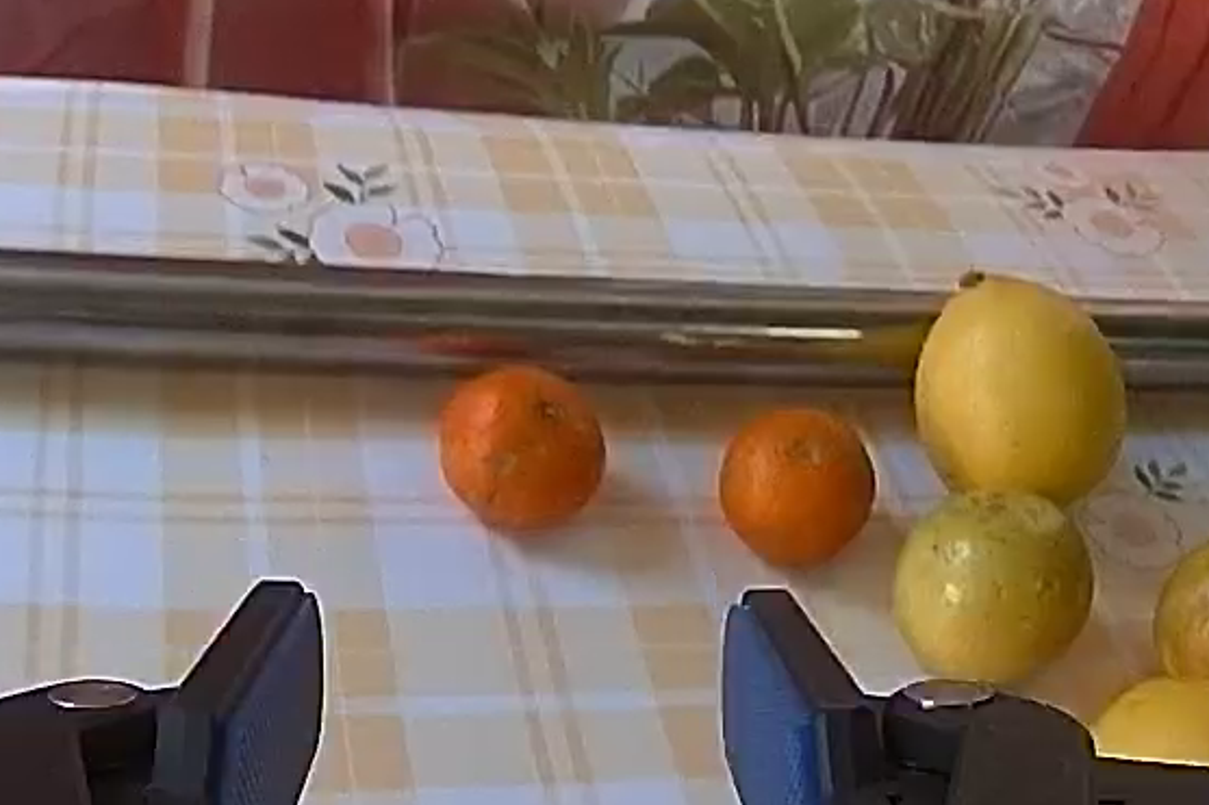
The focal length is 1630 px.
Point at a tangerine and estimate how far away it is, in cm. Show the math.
Position in the image: (513, 439)
Endpoints: (437, 448), (604, 448)
Apparent size = 604 - 437 = 167 px
Actual size ≈ 3.8 cm
Depth = focal length × actual size / apparent size = 1630 × 3.8 / 167 = 37.1 cm
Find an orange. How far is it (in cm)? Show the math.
Position in the image: (802, 489)
Endpoints: (741, 427), (852, 538)
Apparent size = √((852 - 741)² + (538 - 427)²) = 157 px
Actual size ≈ 3.7 cm
Depth = focal length × actual size / apparent size = 1630 × 3.7 / 157 = 38.4 cm
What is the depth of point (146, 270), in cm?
39.0
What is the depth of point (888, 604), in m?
0.38
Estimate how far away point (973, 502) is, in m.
0.36
